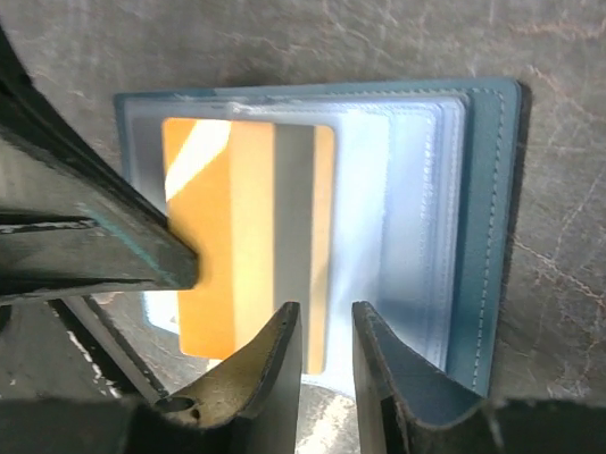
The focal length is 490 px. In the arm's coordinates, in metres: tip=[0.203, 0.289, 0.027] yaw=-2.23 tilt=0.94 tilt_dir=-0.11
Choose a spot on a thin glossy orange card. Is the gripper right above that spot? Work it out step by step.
Thin glossy orange card: pixel (238, 230)
Spot straight below the gripper: (347, 304)
Offset right in the image ≈ -0.031 m
Offset up in the image ≈ 0.023 m
Image right, in the arm's axes = (cos(yaw), sin(yaw)) = (cos(-2.23), sin(-2.23)) = (-0.612, -0.790)
Image up, in the arm's axes = (-sin(yaw), cos(yaw)) = (0.790, -0.612)
Move = offset right · image right + offset up · image up = -0.031 · (-0.612, -0.790) + 0.023 · (0.790, -0.612) = (0.037, 0.010) m
Goal = tip + move = (0.203, 0.289) + (0.037, 0.010) = (0.240, 0.299) m
Distance to move = √(0.037² + 0.010²) = 0.038 m
Lined up (within 0.02 m)? 0.038 ≥ 0.02, so no
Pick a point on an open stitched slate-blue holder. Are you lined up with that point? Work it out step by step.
Open stitched slate-blue holder: pixel (488, 208)
Spot straight below the gripper: (347, 304)
Offset right in the image ≈ 0.043 m
Offset up in the image ≈ 0.031 m
Image right, in the arm's axes = (cos(yaw), sin(yaw)) = (cos(-2.23), sin(-2.23)) = (-0.612, -0.790)
Image up, in the arm's axes = (-sin(yaw), cos(yaw)) = (0.790, -0.612)
Move = offset right · image right + offset up · image up = 0.043 · (-0.612, -0.790) + 0.031 · (0.790, -0.612) = (-0.002, -0.053) m
Goal = tip + move = (0.203, 0.289) + (-0.002, -0.053) = (0.201, 0.236) m
Distance to move = √((-0.002)² + (-0.053)²) = 0.053 m
Lined up (within 0.02 m)? 0.053 ≥ 0.02, so no
